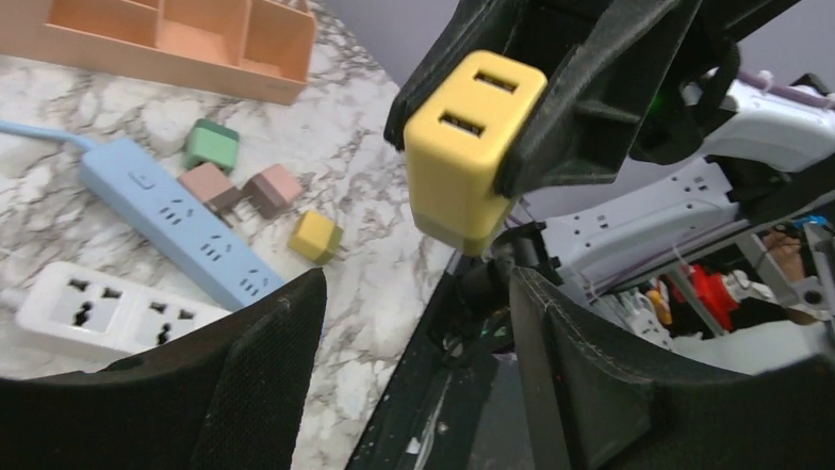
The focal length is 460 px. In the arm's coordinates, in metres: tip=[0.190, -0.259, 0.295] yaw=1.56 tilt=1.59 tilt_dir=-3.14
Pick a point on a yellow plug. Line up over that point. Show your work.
Yellow plug: at (472, 150)
Where the gripper would land: (417, 277)
Error right in the picture: about -0.024 m, ignoring height (the point only appears right of the landing spot because of the viewpoint)
Error up in the picture: about 0.001 m
Picture right, in the arm's axes = (cos(yaw), sin(yaw)) = (cos(1.56), sin(1.56)) = (0.011, 1.000)
Picture up, in the arm's axes = (-sin(yaw), cos(yaw)) = (-1.000, 0.011)
Move = error right * picture right + error up * picture up = -0.024 * (0.011, 1.000) + 0.001 * (-1.000, 0.011) = (-0.001, -0.024) m
Goal = tip + move = (0.190, -0.259) + (-0.001, -0.024) = (0.189, -0.283) m
Distance to move = sqrt((-0.001)^2 + (-0.024)^2) = 0.024 m
Lined up before the move (within 0.02 m)? 0.024 >= 0.02, so no
